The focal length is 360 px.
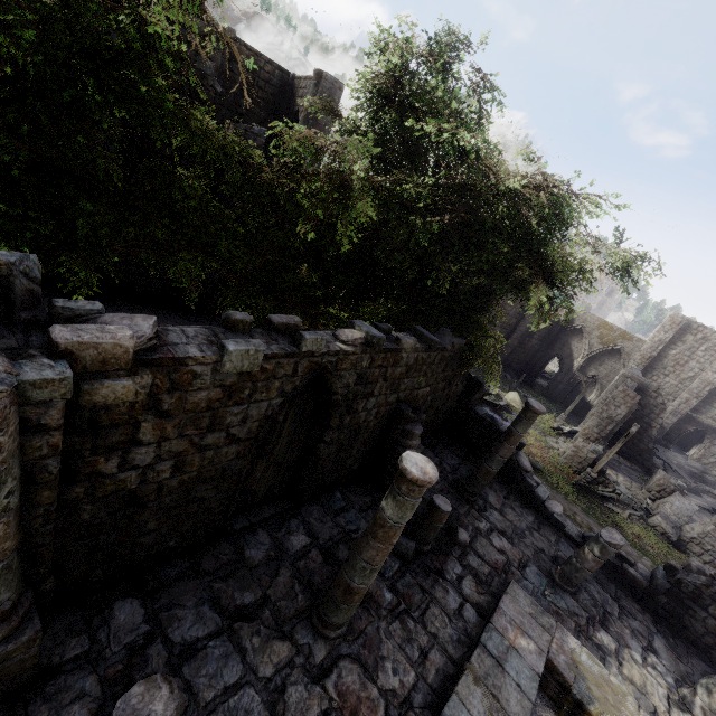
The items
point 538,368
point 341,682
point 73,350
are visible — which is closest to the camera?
point 73,350

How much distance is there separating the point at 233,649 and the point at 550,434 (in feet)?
87.5

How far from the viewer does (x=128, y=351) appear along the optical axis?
375 cm

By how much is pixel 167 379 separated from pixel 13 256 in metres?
1.80

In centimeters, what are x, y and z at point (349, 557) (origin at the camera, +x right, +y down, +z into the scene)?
(-14, 340, 610)

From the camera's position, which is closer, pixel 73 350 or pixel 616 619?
pixel 73 350

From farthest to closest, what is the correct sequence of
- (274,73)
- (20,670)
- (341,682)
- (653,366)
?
(653,366) > (274,73) > (341,682) > (20,670)

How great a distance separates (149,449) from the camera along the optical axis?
473cm

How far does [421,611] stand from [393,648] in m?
1.19

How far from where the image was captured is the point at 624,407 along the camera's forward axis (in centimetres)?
2439

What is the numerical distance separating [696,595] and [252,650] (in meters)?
12.6

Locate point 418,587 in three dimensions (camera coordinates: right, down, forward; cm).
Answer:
(142, 534, 831)

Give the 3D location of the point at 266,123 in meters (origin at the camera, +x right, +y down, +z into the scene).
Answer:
(-5.97, -15.35, 23.45)

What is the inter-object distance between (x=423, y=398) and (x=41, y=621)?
9.04m

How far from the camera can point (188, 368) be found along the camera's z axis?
443cm

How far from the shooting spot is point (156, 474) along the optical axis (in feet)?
16.7

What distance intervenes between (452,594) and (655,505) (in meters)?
21.8

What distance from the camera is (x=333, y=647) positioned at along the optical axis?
644cm

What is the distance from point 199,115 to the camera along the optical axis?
7738 millimetres

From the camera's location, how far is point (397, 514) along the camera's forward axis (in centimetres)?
541

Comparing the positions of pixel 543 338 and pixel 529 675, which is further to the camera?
pixel 543 338

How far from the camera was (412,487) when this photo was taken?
17.2ft

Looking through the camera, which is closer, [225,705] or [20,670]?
[20,670]
